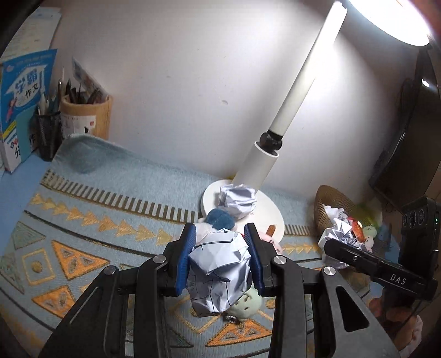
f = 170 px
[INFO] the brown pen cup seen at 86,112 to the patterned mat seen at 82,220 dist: 0.142 m
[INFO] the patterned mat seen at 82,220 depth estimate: 0.163 m
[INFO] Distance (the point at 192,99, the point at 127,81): 0.118 m
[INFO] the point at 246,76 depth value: 0.230 m
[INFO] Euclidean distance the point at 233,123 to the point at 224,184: 0.109 m
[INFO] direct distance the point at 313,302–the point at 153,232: 0.191 m
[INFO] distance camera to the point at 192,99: 0.247 m
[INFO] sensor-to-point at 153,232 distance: 0.199 m
